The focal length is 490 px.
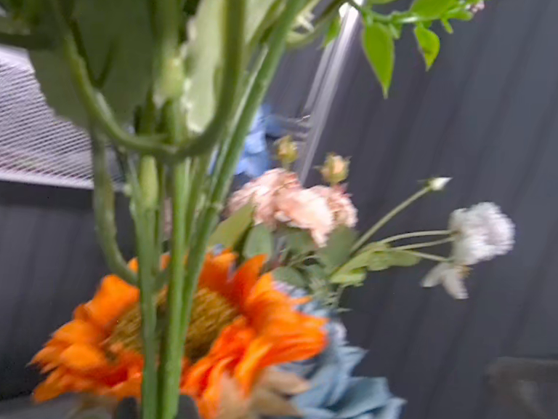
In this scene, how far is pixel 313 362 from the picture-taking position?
257 mm

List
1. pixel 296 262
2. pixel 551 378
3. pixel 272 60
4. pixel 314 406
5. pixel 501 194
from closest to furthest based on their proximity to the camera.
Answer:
pixel 272 60 < pixel 314 406 < pixel 551 378 < pixel 296 262 < pixel 501 194

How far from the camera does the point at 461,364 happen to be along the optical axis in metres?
0.82

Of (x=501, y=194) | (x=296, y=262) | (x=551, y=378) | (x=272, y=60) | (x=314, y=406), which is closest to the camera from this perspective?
(x=272, y=60)

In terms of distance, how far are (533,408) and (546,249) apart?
53.5cm

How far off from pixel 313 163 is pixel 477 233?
38.8 cm

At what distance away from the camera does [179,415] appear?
8.8 cm

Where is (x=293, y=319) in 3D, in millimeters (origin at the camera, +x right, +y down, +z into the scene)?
(3, 34, 180)

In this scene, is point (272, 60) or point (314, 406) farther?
point (314, 406)

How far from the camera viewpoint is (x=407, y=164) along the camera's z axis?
86.0 cm

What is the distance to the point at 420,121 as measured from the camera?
84.8 centimetres

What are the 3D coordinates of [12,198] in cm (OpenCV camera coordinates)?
(-33.9, -1.0, 56.9)

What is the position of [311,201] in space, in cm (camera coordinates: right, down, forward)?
(3.1, -1.1, 58.8)

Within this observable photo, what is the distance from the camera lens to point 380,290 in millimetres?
885

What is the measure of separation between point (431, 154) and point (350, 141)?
5.37 inches

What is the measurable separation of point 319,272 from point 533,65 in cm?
42.2

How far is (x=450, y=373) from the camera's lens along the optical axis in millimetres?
823

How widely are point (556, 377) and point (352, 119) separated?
68.6 cm

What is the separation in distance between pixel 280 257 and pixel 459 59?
430 millimetres

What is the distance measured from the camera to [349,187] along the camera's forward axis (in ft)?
3.02

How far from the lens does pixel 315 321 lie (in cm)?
18.4

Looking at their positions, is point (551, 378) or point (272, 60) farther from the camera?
point (551, 378)
